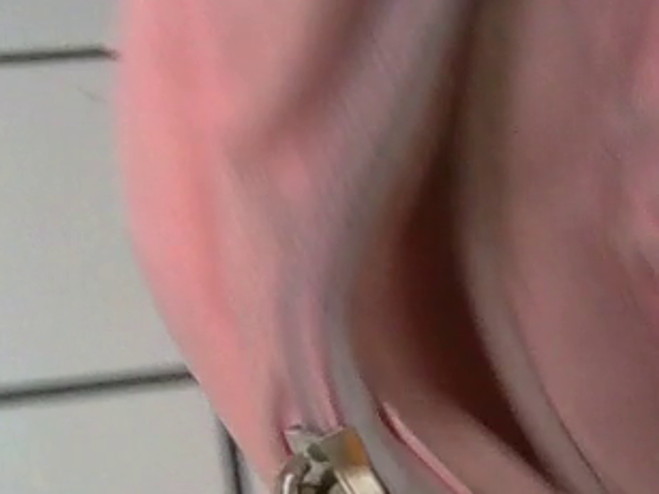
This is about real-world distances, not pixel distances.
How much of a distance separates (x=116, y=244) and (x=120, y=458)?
0.181 ft

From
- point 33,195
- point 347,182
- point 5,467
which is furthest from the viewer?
point 33,195

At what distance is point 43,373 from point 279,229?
0.427 feet

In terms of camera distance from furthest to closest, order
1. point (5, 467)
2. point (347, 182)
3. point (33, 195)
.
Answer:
point (33, 195)
point (5, 467)
point (347, 182)

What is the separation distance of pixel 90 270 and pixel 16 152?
0.041 m

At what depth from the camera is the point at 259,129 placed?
8.2 centimetres

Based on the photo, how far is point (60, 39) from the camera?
0.240 m

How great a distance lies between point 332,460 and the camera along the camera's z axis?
0.245ft

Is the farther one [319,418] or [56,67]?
[56,67]

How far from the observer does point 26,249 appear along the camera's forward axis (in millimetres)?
206

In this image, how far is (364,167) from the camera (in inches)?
3.13

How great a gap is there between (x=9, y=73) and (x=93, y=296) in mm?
73

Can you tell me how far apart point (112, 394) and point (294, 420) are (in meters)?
0.121

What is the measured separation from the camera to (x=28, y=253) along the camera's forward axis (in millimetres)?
206

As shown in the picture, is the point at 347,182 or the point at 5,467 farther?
the point at 5,467

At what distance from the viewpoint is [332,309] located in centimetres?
7.9

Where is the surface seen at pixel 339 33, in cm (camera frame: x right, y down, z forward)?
(0.1, -1.9, 7.8)

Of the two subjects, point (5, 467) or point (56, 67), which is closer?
point (5, 467)

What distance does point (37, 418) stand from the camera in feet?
0.610

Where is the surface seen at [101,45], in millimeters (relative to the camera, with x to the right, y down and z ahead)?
(-65, -57, 241)

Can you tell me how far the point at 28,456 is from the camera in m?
0.182

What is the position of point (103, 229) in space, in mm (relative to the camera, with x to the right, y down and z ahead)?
(-57, -4, 212)
